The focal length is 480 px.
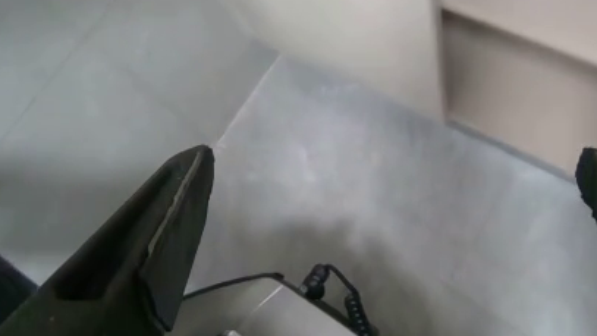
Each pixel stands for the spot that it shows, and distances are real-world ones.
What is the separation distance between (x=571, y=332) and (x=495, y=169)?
301 millimetres

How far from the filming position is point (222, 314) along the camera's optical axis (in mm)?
710

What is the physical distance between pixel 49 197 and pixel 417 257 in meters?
0.61

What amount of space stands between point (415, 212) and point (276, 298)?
31.9 centimetres

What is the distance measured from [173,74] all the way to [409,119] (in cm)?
44.7

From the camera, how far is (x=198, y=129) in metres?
1.01

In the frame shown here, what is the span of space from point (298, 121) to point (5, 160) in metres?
0.50

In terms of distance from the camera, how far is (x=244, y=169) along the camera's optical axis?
3.315 feet

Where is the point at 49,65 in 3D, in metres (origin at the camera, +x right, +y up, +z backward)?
(-0.344, 0.144, -0.717)

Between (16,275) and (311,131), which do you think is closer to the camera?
(16,275)

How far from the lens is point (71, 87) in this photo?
29.80 inches

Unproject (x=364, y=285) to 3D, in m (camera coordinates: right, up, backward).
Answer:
(0.119, -0.210, -0.850)

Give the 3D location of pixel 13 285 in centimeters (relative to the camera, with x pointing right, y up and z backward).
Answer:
(-31.9, -13.3, -58.6)

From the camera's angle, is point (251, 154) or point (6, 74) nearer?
point (6, 74)

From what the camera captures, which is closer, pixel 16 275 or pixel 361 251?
pixel 16 275

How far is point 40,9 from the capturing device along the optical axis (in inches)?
26.44

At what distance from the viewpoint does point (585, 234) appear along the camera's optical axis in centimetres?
75.6

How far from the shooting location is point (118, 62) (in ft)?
2.62

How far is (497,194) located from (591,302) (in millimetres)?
233

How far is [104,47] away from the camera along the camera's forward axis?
768 mm

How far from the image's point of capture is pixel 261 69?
1073mm
